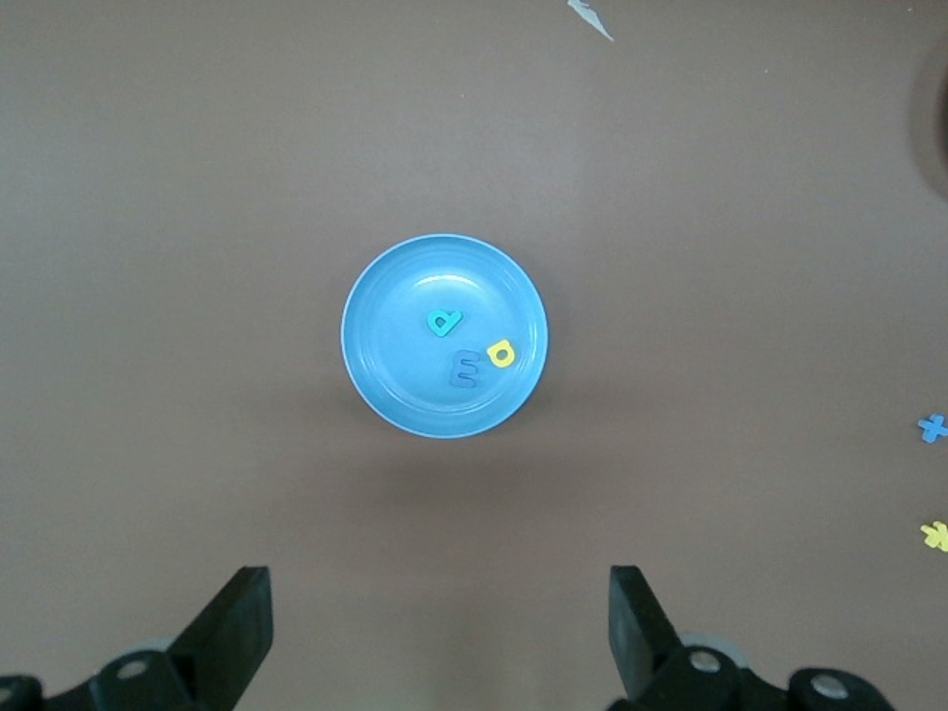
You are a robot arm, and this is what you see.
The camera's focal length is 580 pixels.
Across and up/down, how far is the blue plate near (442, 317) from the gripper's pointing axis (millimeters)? left 26 millimeters and up 70 millimeters
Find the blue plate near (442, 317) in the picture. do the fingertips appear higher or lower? lower
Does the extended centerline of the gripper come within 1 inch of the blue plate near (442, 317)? no
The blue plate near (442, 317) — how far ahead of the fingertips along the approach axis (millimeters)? 410 millimeters
